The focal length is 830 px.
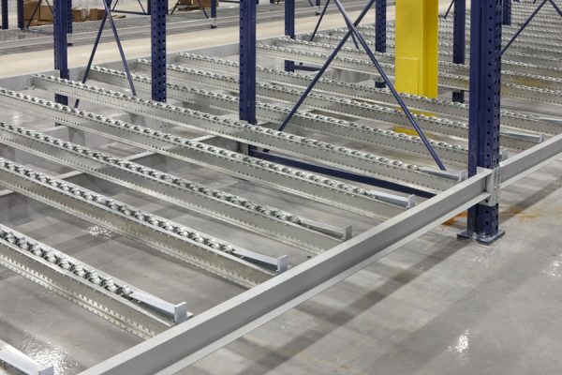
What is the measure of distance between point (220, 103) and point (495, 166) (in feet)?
7.84

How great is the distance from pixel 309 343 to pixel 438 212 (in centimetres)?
114

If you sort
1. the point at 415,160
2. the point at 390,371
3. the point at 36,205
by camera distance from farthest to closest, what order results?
the point at 415,160 → the point at 36,205 → the point at 390,371

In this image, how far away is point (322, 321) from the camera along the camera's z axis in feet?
13.2

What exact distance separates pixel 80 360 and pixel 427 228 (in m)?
1.88

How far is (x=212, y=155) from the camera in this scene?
211 inches

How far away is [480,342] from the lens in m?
3.82

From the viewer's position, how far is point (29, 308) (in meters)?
4.15

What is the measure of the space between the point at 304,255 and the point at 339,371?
4.74 ft

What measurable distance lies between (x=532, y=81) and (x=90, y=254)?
4761 mm

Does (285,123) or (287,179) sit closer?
(287,179)

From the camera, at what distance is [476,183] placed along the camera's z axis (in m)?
4.94

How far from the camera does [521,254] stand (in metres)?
4.96

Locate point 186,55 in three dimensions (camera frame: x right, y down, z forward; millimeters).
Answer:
(-958, -1339, 8438)

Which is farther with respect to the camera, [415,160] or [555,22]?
[555,22]

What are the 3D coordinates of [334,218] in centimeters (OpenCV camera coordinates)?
(36, 21, 556)

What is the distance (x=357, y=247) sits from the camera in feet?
12.3

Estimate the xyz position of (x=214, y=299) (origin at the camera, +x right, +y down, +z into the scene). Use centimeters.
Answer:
(-34, 58, 430)

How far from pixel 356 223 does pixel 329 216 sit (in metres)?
0.21

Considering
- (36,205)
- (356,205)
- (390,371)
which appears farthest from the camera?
(36,205)

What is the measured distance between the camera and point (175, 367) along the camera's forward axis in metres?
2.90

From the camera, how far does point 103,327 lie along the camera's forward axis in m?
3.95

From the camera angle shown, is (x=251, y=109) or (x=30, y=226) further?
(x=251, y=109)
